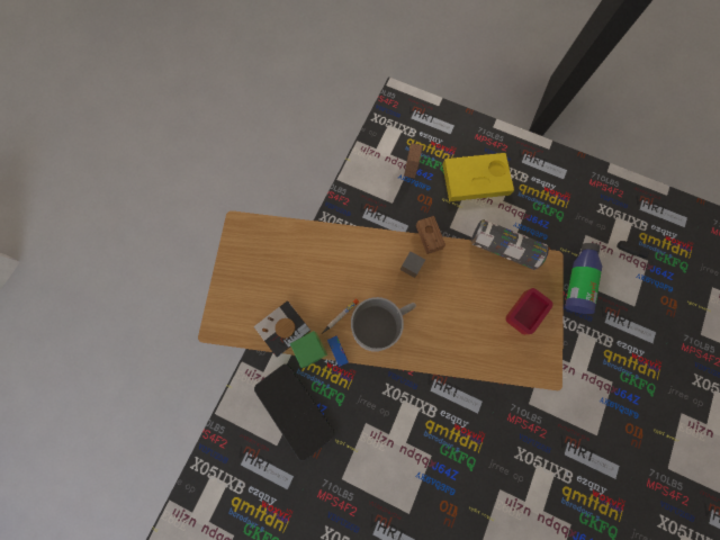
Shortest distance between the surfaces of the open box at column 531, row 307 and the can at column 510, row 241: 0.036 metres
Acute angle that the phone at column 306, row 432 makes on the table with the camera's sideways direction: 53 degrees
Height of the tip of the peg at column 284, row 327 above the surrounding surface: 0.010 metres
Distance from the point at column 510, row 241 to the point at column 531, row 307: 0.135 metres
